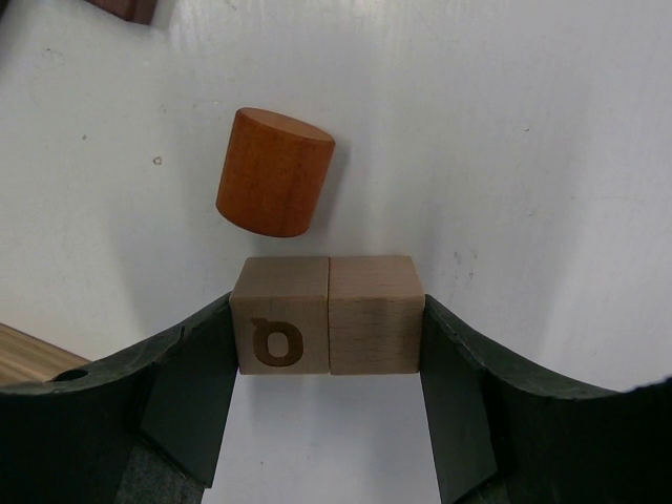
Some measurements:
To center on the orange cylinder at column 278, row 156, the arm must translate left.
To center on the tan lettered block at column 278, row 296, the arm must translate left.
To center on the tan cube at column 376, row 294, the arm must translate right.
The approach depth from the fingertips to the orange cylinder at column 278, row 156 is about 0.6 centimeters.
